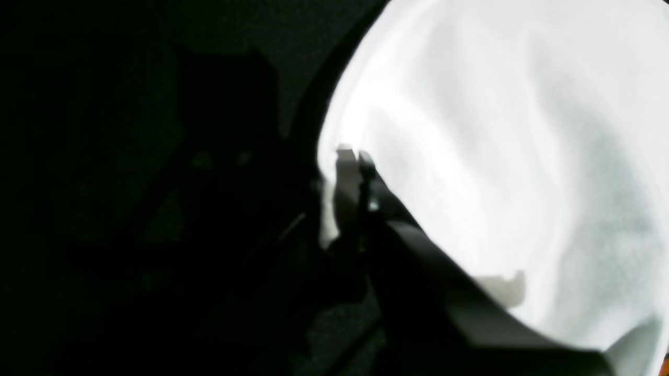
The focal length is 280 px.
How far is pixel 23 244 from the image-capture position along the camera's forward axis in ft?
0.38

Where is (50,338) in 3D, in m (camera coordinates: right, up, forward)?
(-0.123, -0.063, 0.118)

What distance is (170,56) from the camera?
118 mm

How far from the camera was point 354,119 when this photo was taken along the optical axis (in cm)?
11.7

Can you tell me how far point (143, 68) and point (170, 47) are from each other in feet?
0.05

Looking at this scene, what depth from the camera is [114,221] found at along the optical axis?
118mm

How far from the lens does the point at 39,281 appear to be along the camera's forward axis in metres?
0.12

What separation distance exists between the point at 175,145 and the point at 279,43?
62 millimetres

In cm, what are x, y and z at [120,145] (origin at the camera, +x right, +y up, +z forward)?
(-9.2, 1.9, 11.7)

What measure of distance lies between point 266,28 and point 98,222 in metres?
0.11

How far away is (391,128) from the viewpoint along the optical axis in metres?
0.12

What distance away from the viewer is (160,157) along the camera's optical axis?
11.9 centimetres

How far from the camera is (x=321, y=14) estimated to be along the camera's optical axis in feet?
0.40

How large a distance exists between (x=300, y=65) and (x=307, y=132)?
1.16 inches

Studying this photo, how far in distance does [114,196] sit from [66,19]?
7.6 cm

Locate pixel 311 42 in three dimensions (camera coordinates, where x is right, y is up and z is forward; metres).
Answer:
(-0.012, 0.064, 0.121)

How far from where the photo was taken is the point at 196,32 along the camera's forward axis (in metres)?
0.12
